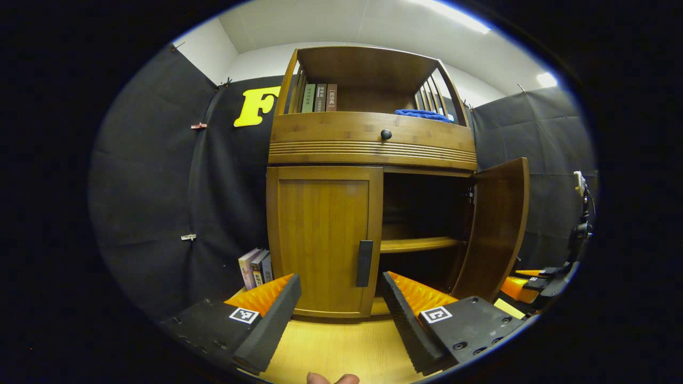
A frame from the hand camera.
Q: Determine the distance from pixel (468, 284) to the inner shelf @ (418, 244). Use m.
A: 0.224 metres
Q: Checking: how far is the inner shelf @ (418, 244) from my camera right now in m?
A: 0.417 metres
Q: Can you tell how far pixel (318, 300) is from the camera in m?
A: 0.411 metres
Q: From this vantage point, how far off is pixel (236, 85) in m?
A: 0.765 metres
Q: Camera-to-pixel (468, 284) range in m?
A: 0.316 metres
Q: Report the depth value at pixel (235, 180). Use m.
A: 0.793 metres
